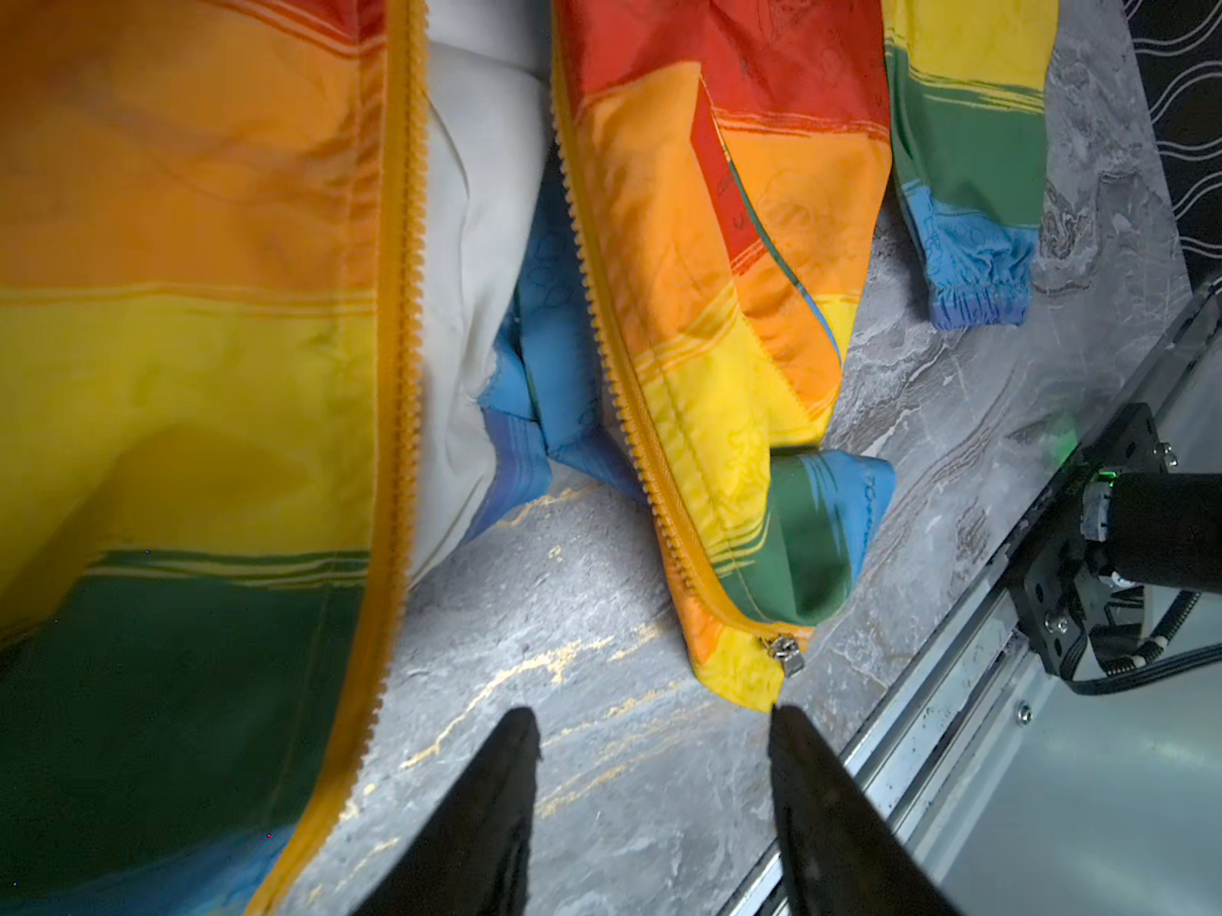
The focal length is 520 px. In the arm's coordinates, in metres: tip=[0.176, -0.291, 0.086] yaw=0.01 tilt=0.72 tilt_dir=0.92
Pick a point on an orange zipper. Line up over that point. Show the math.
Orange zipper: pixel (402, 170)
Spot straight below the gripper: (533, 636)
Error right in the image ≈ -0.042 m
Error up in the image ≈ 0.109 m
Image right, in the arm's axes = (cos(yaw), sin(yaw)) = (cos(0.01), sin(0.01)) = (1.000, 0.010)
Image up, in the arm's axes = (-sin(yaw), cos(yaw)) = (-0.010, 1.000)
Move = error right × image right + error up × image up = -0.042 × (1.000, 0.010) + 0.109 × (-0.010, 1.000) = (-0.043, 0.109) m
New position = tip + move = (0.176, -0.291) + (-0.043, 0.109) = (0.133, -0.182) m
Distance to move = √((-0.043)² + 0.109²) = 0.117 m
Already lined up (within 0.02 m)? 0.117 ≥ 0.02, so no
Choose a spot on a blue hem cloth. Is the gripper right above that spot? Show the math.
Blue hem cloth: pixel (979, 255)
Spot straight below the gripper: (533, 636)
Error right in the image ≈ 0.225 m
Error up in the image ≈ 0.153 m
Image right, in the arm's axes = (cos(yaw), sin(yaw)) = (cos(0.01), sin(0.01)) = (1.000, 0.010)
Image up, in the arm's axes = (-sin(yaw), cos(yaw)) = (-0.010, 1.000)
Move = error right × image right + error up × image up = 0.225 × (1.000, 0.010) + 0.153 × (-0.010, 1.000) = (0.223, 0.155) m
New position = tip + move = (0.176, -0.291) + (0.223, 0.155) = (0.399, -0.136) m
Distance to move = √(0.223² + 0.155²) = 0.272 m
Lined up (within 0.02 m)? 0.272 ≥ 0.02, so no
